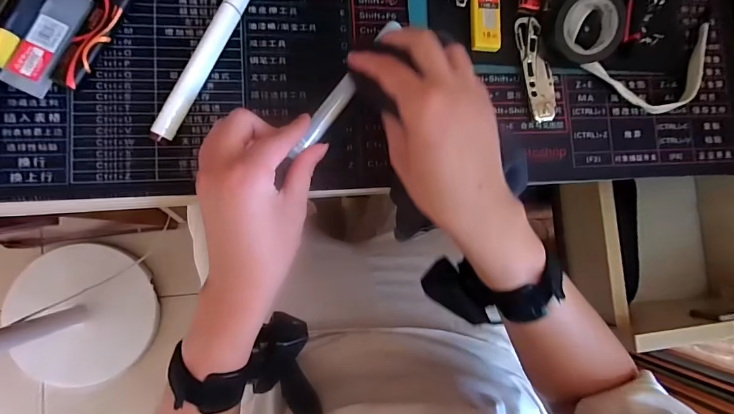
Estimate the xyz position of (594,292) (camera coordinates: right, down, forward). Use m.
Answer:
(0.252, 0.095, 0.424)

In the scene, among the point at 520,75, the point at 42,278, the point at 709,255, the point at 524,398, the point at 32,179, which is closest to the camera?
the point at 32,179

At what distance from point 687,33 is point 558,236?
238mm

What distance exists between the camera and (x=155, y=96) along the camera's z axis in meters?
0.286

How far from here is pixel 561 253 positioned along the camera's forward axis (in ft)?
1.550

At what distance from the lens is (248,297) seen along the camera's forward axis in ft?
0.826

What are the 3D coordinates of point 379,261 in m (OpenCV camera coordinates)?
(0.016, 0.070, 0.490)

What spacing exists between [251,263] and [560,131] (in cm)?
27.7

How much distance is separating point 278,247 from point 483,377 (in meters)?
0.302

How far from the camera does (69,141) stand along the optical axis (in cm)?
27.4

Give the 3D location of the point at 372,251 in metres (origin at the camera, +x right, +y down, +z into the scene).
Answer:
(0.007, 0.057, 0.495)

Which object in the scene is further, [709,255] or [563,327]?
[709,255]

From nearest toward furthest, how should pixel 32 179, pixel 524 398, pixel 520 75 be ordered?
pixel 32 179 < pixel 520 75 < pixel 524 398

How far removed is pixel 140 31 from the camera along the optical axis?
28.8cm

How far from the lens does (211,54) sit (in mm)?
287

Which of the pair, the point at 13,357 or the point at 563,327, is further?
the point at 13,357

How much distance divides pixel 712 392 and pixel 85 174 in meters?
0.924

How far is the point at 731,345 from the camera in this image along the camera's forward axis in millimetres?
523

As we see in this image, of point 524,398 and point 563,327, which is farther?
point 524,398

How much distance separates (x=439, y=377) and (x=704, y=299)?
0.394m

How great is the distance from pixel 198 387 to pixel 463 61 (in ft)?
0.960

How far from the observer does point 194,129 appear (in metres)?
0.287

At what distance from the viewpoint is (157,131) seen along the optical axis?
10.67 inches
